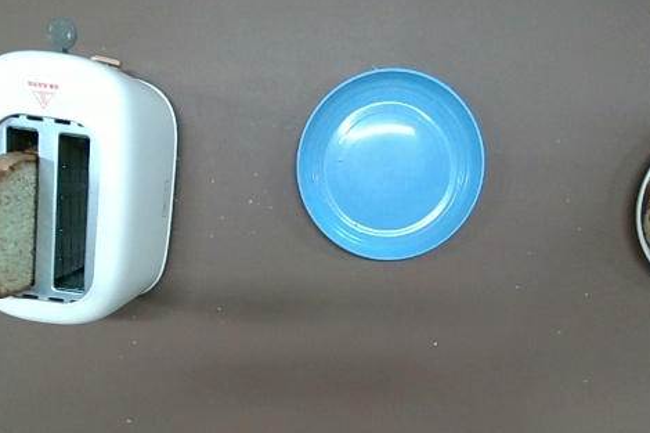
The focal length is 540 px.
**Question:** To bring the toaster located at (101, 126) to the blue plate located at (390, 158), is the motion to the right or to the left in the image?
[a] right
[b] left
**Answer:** [a]

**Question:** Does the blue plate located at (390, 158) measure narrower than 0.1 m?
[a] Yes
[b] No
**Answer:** [b]

